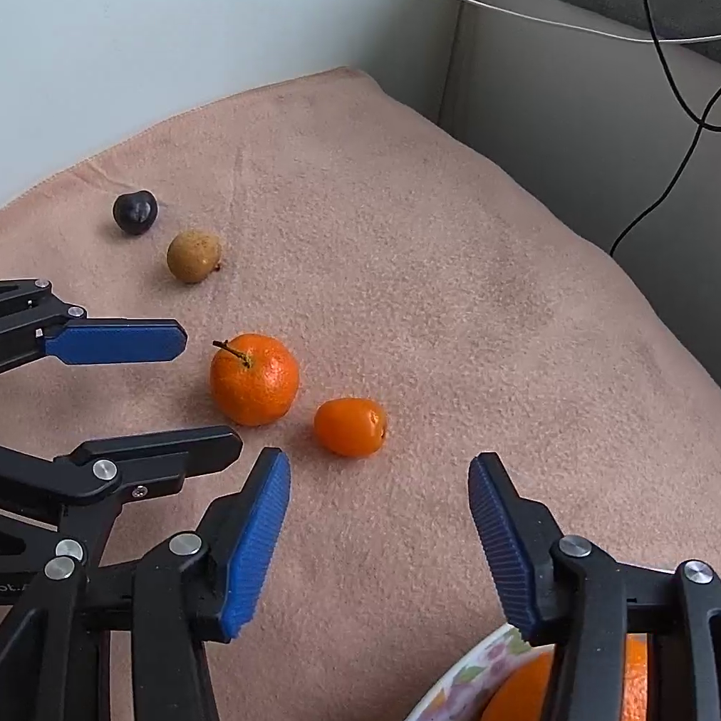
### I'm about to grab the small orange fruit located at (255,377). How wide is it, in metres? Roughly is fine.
about 0.04 m

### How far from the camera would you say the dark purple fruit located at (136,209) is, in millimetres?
about 220 mm

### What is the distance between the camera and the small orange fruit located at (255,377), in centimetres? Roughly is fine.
about 16 cm

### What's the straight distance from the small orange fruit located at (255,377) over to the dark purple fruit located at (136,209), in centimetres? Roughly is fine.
about 14 cm

